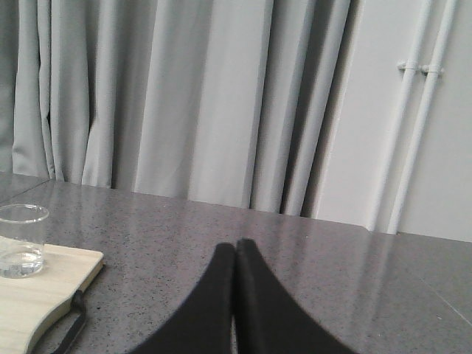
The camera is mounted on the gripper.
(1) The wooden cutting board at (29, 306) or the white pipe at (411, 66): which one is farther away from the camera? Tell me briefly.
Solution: That would be the white pipe.
